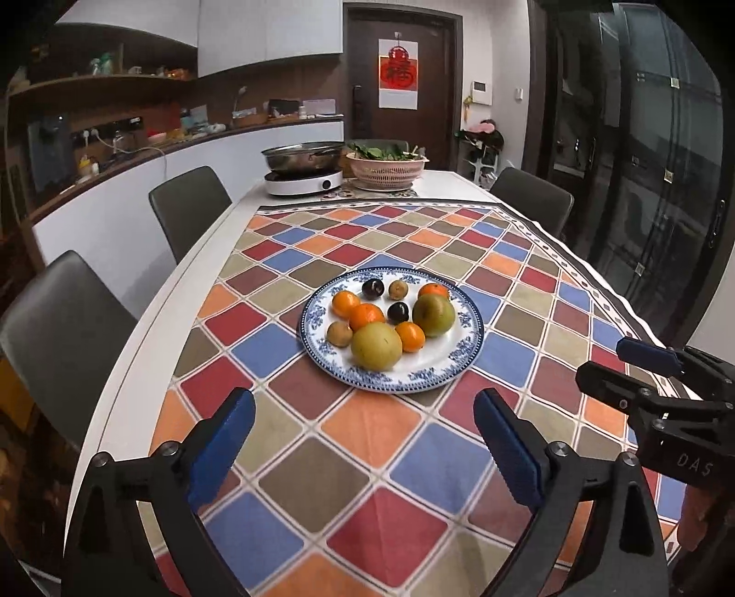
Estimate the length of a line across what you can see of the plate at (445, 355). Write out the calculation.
Physical size ≈ 21.5 cm
Opposite edges: (299, 325), (484, 335)
Size in pixels = √((484 − 299)² + (335 − 325)²) = 185 px
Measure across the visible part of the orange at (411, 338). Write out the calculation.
Physical size ≈ 3.3 cm
Opposite edges: (405, 321), (417, 351)
Size in pixels = √((417 − 405)² + (351 − 321)²) = 32 px
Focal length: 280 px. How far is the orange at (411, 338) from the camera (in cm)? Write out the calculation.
Depth = focal length × physical size ÷ size in pixels = 280 × 3.3 ÷ 32 = 28.9 cm
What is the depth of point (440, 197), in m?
0.79
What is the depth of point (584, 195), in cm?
120.2
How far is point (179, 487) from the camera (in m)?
0.05
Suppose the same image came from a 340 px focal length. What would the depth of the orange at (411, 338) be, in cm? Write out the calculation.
Depth = focal length × physical size ÷ size in pixels = 340 × 3.3 ÷ 32 = 35.1 cm
